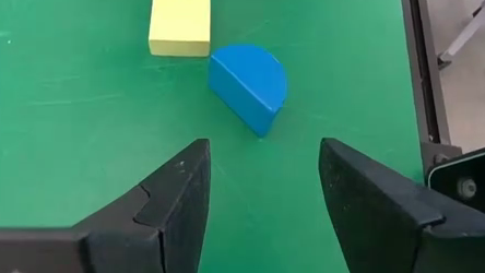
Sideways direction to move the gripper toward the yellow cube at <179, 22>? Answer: Left.
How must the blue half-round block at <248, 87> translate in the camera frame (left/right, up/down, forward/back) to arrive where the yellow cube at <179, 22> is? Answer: Left 3.3 cm, up 3.4 cm, forward 3.0 cm.
